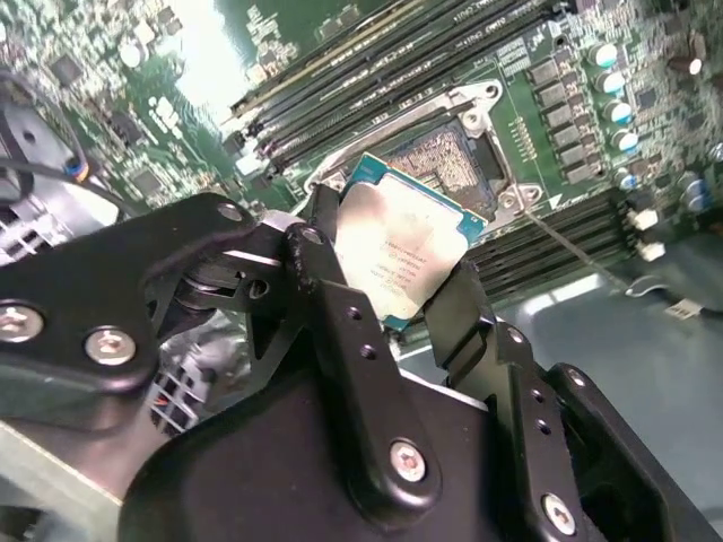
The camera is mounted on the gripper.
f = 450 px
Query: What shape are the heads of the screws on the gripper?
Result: Round
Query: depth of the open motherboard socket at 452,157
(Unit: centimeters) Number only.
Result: 21.2
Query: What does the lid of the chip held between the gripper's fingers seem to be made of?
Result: It seems to be made of metal.
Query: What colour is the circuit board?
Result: Green
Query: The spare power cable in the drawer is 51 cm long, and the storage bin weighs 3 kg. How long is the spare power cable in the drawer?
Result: The spare power cable is 51 cm long.
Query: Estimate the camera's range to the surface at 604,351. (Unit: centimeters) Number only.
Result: 21.4
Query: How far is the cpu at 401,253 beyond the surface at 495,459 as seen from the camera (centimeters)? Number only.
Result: 6.3
